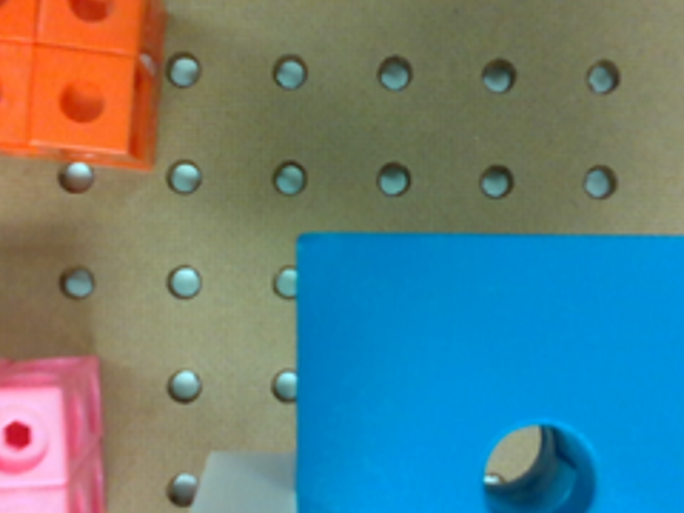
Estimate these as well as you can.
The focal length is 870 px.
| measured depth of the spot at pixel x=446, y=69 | 21.2 centimetres |
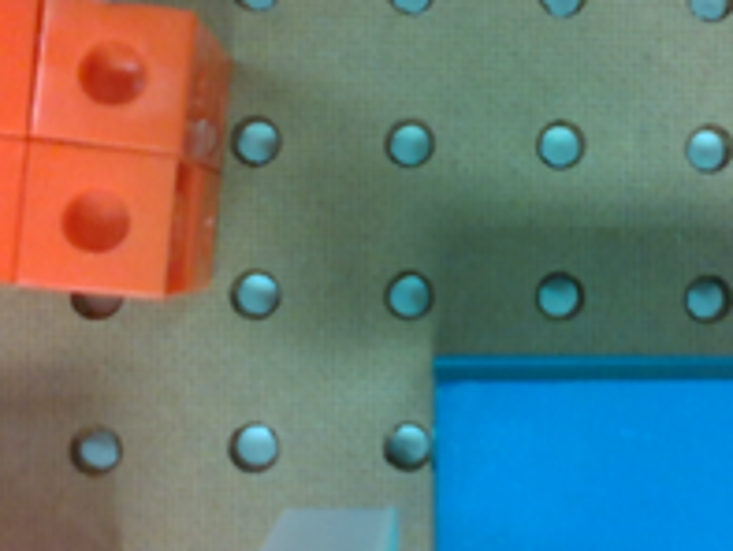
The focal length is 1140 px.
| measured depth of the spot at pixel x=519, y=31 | 18.7 centimetres |
